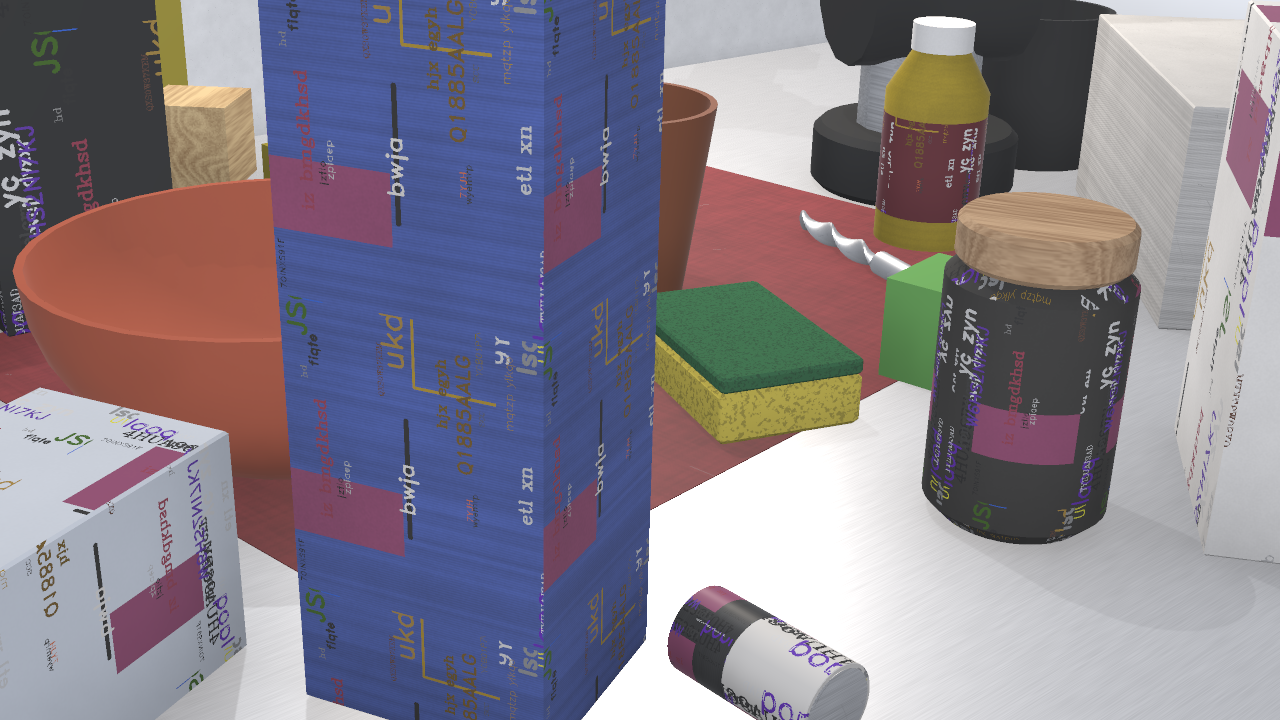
Of the sponge located at (752, 363) and the battery located at (763, 661), nearest the camera position is the battery.
Of pixel (434, 306) and the bottle located at (931, 138), the one farther from the camera is the bottle located at (931, 138).
As far as I can tell, pixel (833, 267) is 75.0 centimeters from the camera.
In this image, the depth of the cube located at (209, 134) is roughly 82.6 centimeters.
